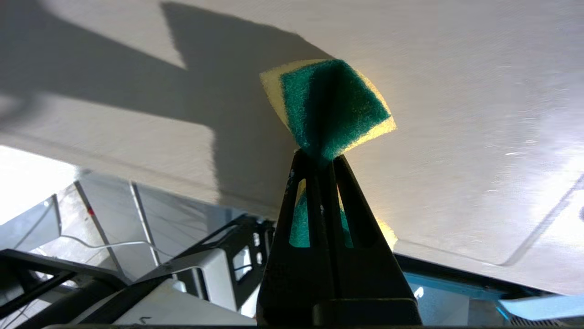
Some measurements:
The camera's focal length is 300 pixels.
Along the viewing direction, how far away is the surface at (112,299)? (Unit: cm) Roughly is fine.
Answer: 37 centimeters
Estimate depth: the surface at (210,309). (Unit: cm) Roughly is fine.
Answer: 36 centimeters
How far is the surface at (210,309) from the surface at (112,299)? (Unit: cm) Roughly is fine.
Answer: 13 centimeters
